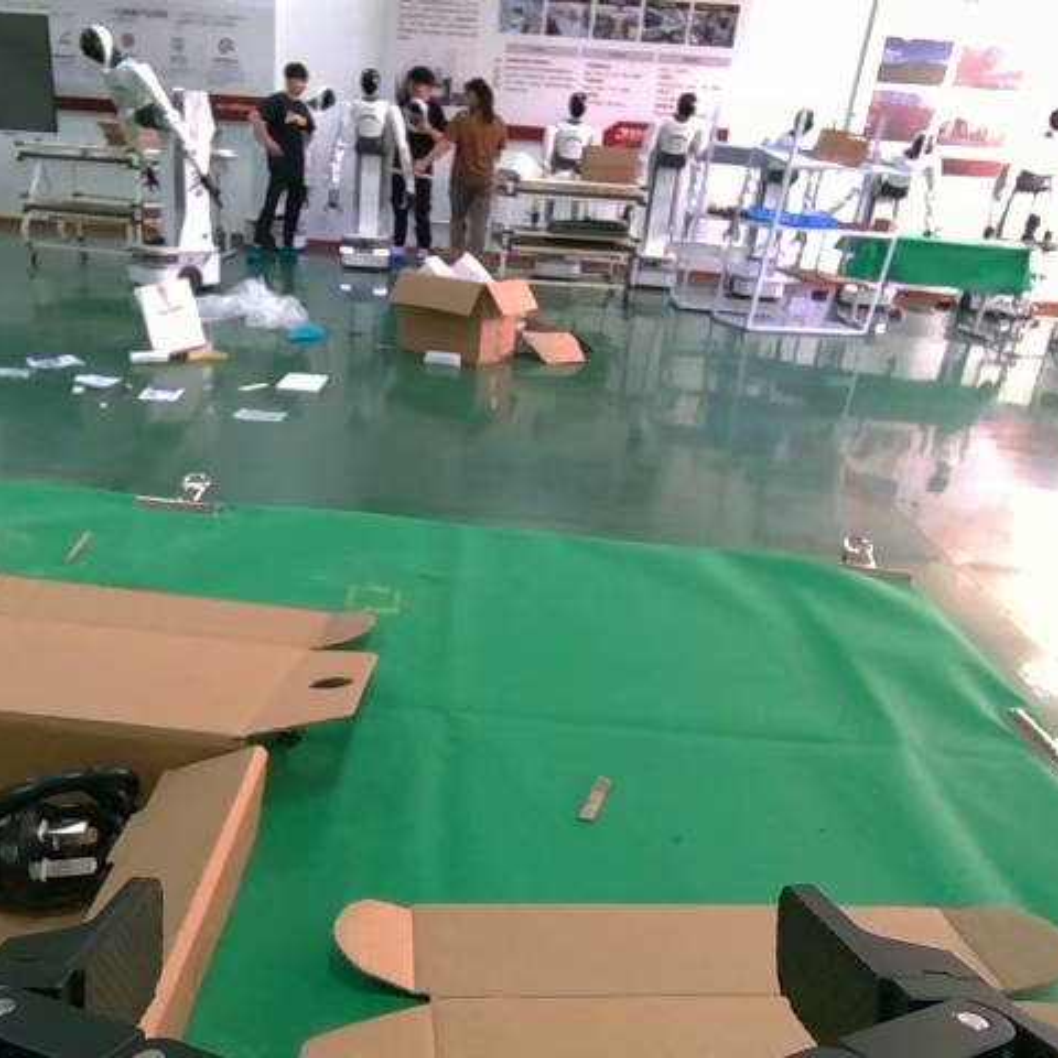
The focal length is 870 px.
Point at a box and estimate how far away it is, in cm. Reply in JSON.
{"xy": [461, 318], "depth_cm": 408.9}
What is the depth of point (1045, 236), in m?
4.866
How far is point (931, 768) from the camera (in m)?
0.485
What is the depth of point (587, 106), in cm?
541.9
